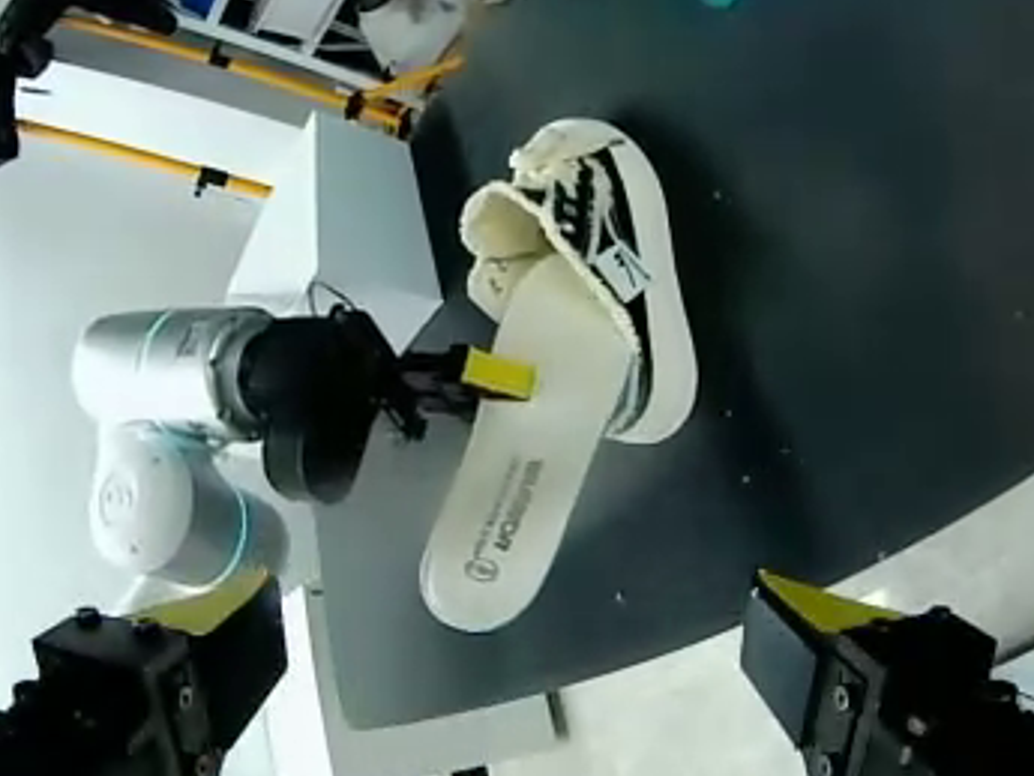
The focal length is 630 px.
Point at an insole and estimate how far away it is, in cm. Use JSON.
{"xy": [505, 513], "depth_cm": 31.9}
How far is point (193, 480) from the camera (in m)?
0.414
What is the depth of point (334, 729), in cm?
106.6
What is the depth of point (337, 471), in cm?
37.1
